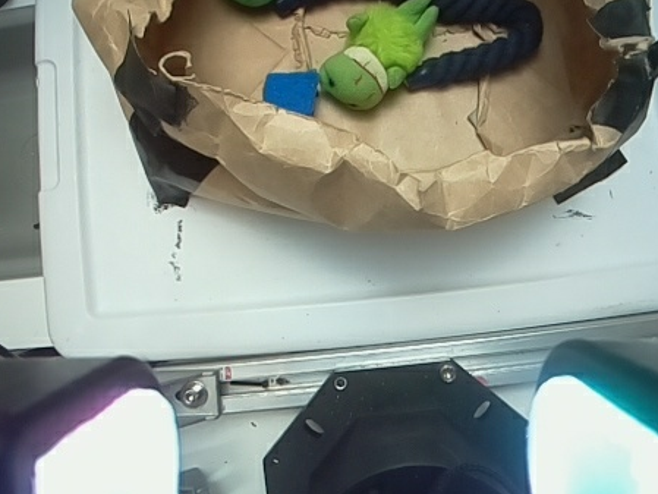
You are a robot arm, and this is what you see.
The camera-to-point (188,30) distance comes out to 28.7 centimetres.
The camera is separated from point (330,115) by 27.7 centimetres.
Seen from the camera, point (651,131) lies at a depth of 29.2 centimetres.
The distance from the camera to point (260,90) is 28.4 centimetres.
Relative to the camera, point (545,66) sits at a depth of 27.2 centimetres.
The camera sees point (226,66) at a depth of 28.6 centimetres.
